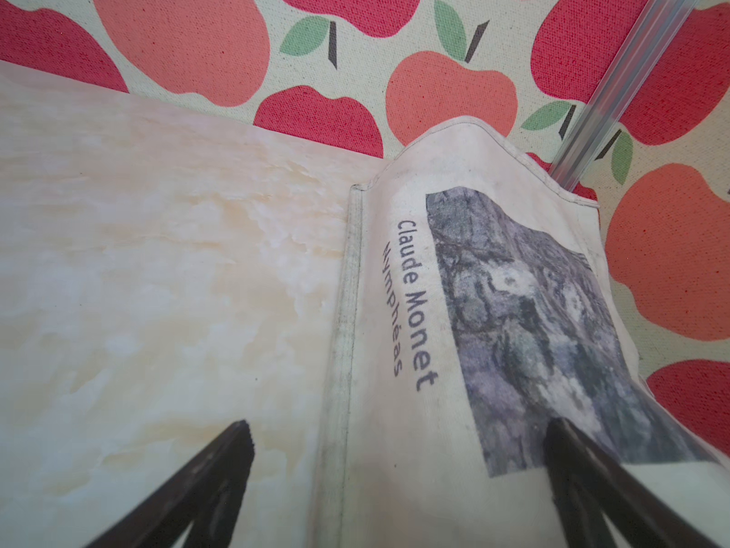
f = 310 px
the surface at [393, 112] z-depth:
42.0 centimetres
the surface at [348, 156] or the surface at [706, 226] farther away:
the surface at [348, 156]
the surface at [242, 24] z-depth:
37.1 centimetres
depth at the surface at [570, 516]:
8.0 centimetres
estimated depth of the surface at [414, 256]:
17.3 centimetres
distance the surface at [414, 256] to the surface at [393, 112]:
32.0 centimetres
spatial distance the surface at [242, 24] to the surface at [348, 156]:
18.4 centimetres
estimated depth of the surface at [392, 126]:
43.2 centimetres
